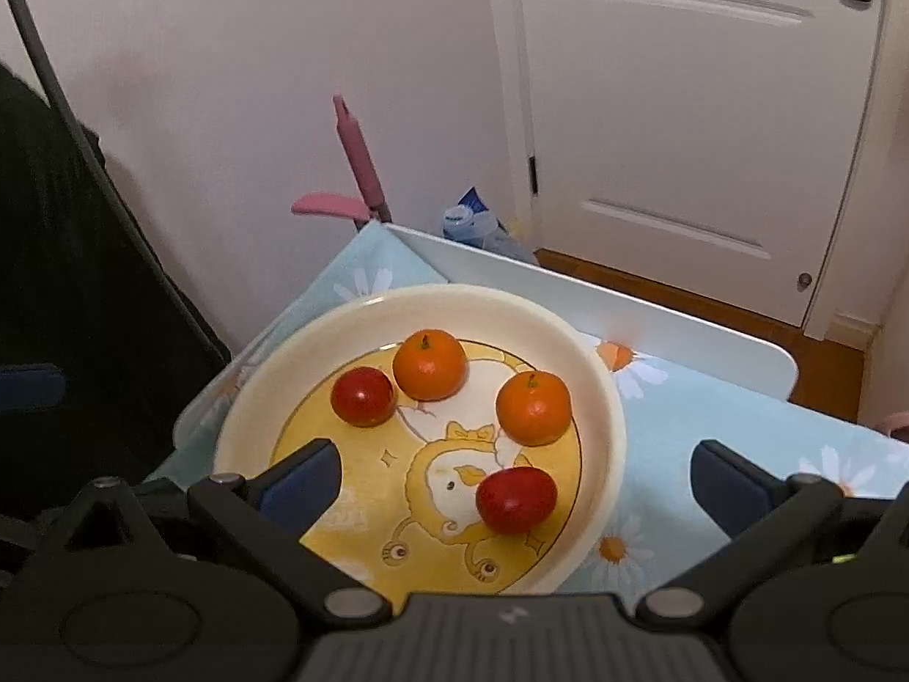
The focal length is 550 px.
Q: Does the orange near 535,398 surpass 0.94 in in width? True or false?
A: True.
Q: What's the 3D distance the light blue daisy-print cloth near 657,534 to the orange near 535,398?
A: 3.4 in.
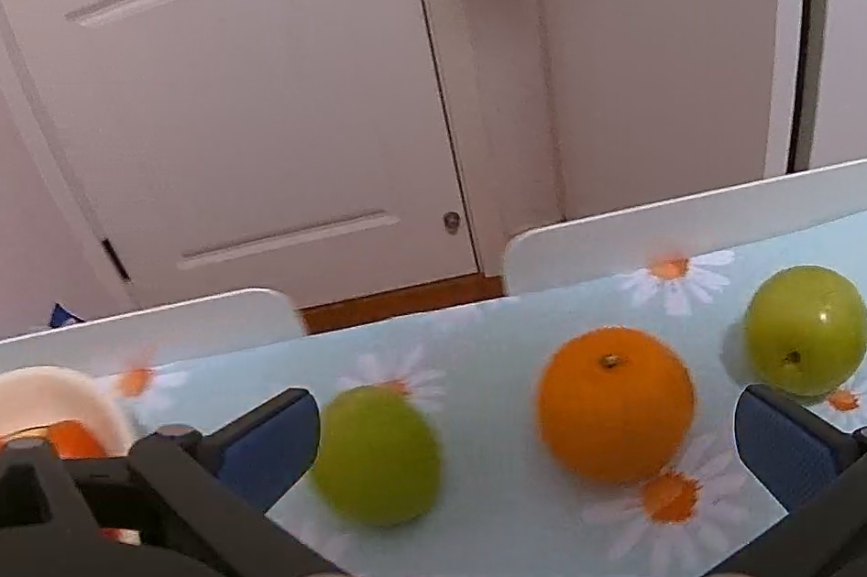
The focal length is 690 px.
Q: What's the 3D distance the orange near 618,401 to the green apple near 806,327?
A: 3.2 in.
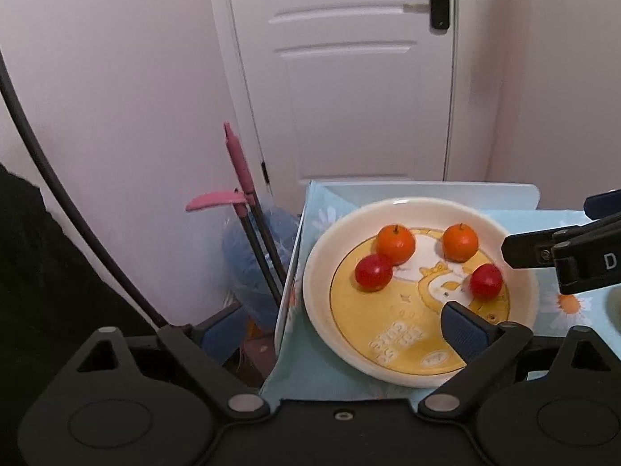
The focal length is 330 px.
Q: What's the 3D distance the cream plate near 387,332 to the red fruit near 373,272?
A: 2.1 in.
